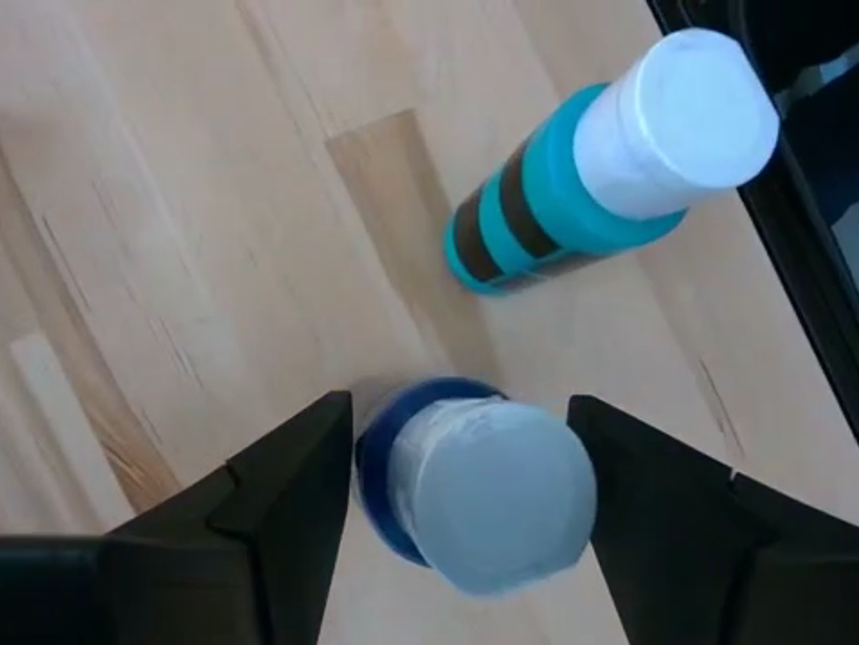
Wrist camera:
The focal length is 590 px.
Prompt: Please estimate how far the teal bottle at pixel <586, 172> lies ahead of the gripper tips along its pointing axis.
Response: About 0.6 inches.

Prompt: Looking through the gripper camera, what's the vertical distance between the gripper's aim line and the teal bottle at pixel <586, 172>?
Response: I'd say 1.8 inches up.

Prompt: how far left-right is the teal bottle at pixel <586, 172> relative to the hand
Response: For the teal bottle at pixel <586, 172>: 0.9 inches to the right.

Prompt: Distance, please: fingertips to the dark blue bottle at pixel <479, 496>.
Response: I'd put it at 1.1 inches.

